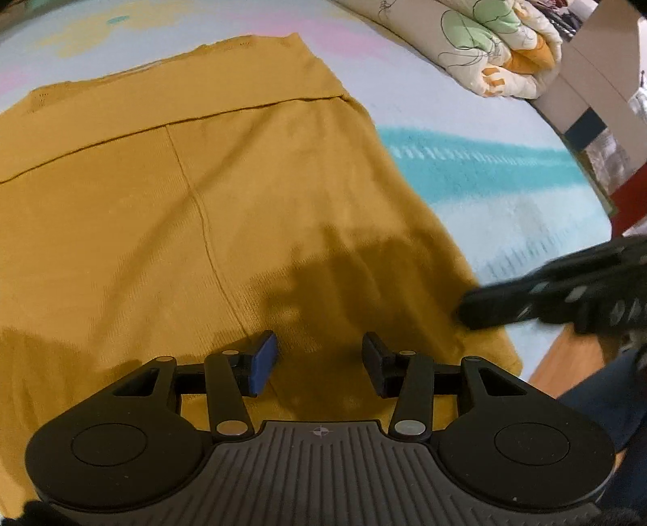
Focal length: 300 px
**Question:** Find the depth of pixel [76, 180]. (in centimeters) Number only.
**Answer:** 15.5

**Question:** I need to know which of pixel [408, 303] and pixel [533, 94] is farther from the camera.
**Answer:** pixel [533, 94]

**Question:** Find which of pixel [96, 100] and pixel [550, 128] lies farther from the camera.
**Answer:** pixel [550, 128]

